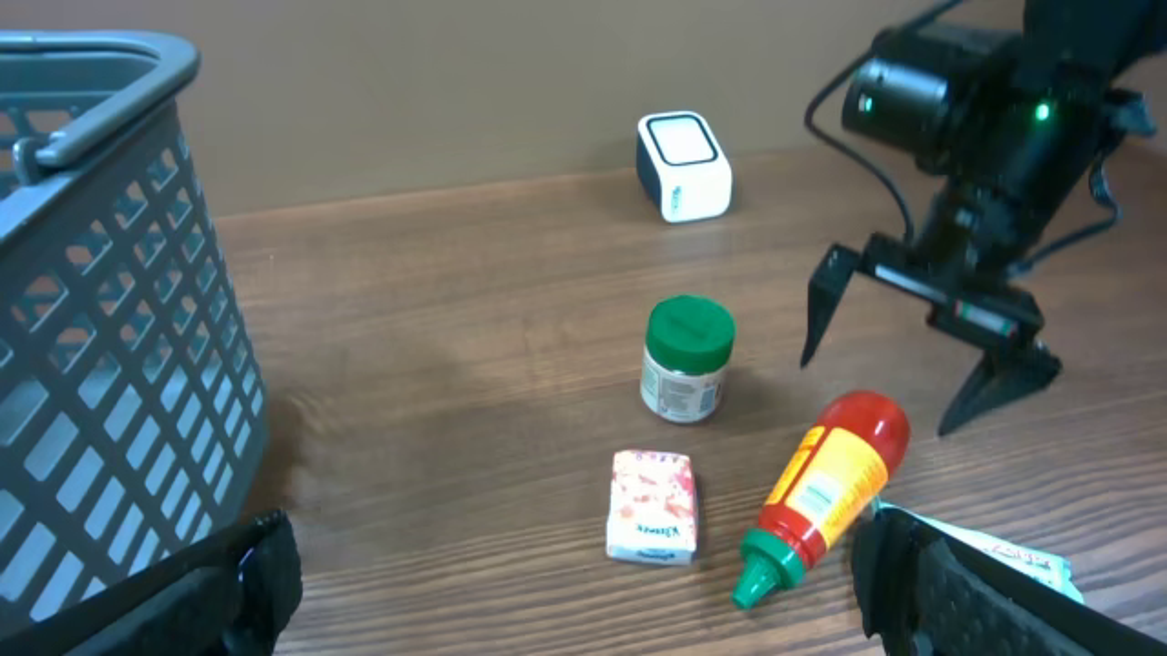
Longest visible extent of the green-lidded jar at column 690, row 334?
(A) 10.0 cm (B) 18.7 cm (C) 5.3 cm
A
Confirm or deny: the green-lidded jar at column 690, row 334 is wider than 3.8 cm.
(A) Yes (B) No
A
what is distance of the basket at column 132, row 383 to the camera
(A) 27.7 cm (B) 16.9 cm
A
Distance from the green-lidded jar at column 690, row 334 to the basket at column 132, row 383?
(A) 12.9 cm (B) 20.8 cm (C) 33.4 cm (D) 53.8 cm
C
